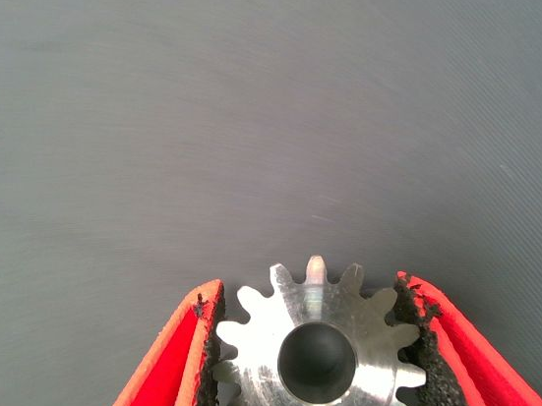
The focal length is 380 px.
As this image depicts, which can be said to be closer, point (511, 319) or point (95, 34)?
point (511, 319)

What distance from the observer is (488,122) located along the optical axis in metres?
0.11

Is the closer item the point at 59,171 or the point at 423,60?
the point at 423,60

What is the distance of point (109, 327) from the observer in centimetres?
12.0

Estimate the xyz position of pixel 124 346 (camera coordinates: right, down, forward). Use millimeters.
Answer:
(-45, 44, 118)

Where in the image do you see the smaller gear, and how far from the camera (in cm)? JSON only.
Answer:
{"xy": [367, 331], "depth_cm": 7.5}

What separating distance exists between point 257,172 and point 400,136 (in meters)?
0.04

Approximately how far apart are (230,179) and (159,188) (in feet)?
0.08

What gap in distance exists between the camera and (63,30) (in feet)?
0.44

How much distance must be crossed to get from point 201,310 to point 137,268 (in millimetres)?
50

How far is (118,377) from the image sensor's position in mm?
116

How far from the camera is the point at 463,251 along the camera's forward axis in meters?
0.11

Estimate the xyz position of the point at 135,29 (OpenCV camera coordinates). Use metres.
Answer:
(-0.047, -0.061, 0.130)

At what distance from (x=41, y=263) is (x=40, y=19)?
87mm

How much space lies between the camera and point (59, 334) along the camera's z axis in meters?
0.12

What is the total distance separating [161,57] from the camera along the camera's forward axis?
5.00 inches

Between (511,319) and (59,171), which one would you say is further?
(59,171)

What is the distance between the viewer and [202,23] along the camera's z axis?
0.406 ft
